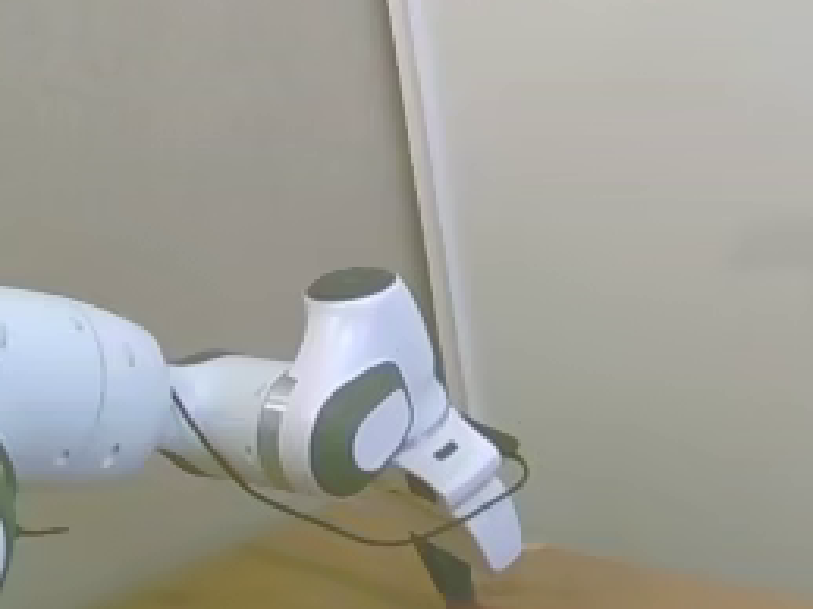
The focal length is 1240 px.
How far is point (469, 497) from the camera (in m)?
0.968
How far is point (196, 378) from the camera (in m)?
0.907
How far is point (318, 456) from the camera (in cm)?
85.9
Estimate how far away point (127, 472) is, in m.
0.699
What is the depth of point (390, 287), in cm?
91.8
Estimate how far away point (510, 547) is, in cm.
99.2
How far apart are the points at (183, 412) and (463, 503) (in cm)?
22.3
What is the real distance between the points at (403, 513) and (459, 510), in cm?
11.5
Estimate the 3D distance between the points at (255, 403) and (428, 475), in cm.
15.0
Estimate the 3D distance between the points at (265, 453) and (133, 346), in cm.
21.0
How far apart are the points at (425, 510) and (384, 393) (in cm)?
17.0
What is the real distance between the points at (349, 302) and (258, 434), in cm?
11.5
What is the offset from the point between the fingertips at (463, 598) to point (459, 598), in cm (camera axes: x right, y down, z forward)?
-0.2, -0.3, -1.6
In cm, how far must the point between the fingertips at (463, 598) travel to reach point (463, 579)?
3.3
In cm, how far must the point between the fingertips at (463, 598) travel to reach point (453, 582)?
4.1
